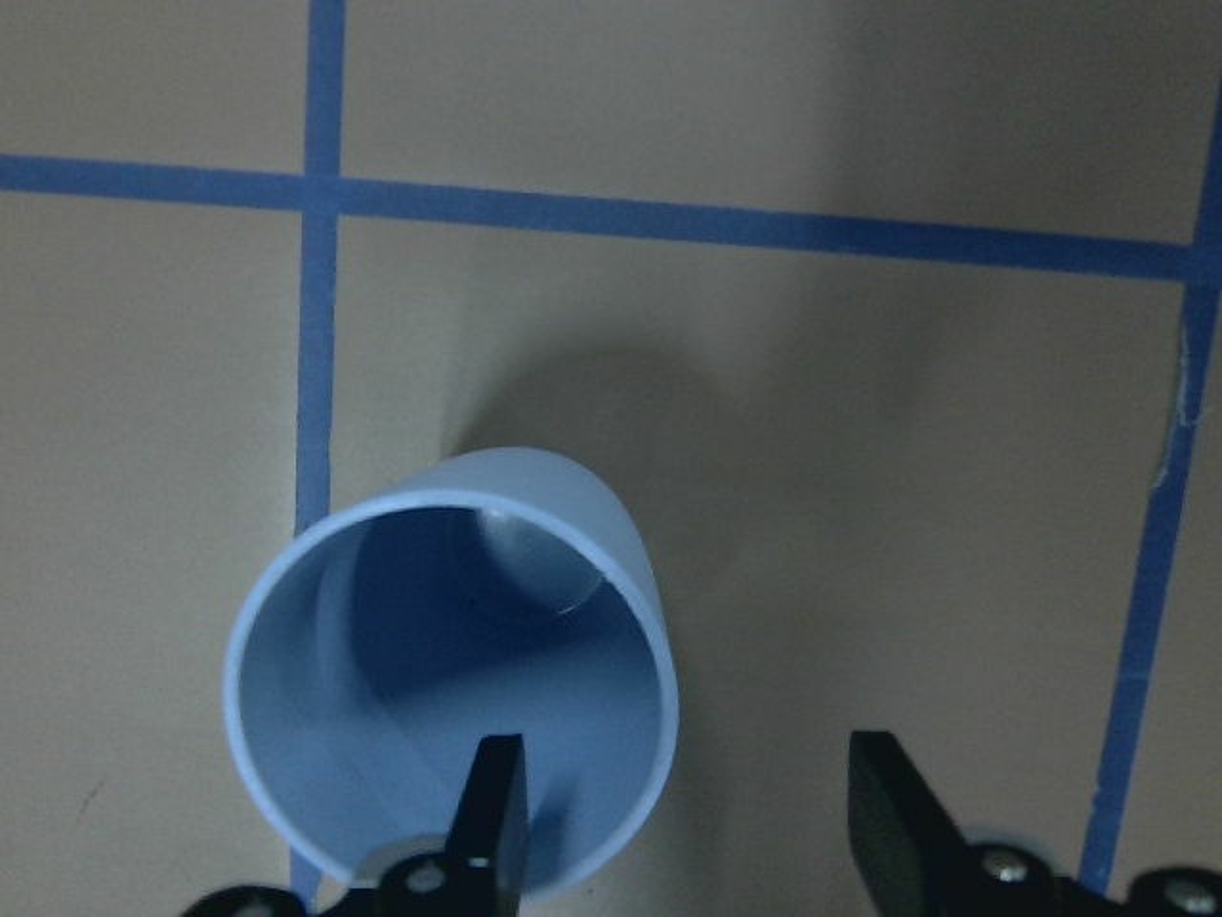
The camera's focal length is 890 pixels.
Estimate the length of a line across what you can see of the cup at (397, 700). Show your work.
Actual size: about 7.7 cm
Edge pixels: (229, 742), (665, 634)
Size in the image = sqrt((665 - 229)^2 + (742 - 634)^2) = 449 px
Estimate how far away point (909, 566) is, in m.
0.253
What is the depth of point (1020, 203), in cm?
23.4
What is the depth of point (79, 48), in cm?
23.5
